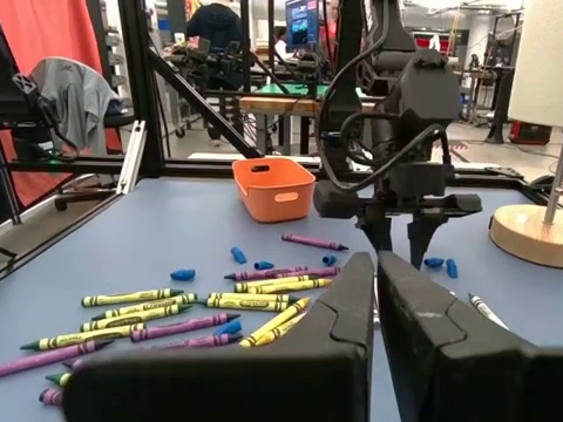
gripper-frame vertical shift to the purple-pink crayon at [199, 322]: Down by 15.9 centimetres.
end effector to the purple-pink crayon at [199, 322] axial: 18.7 centimetres.
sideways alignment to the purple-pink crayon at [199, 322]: Left by 13.5 centimetres.
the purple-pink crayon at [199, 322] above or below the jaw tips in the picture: Below.
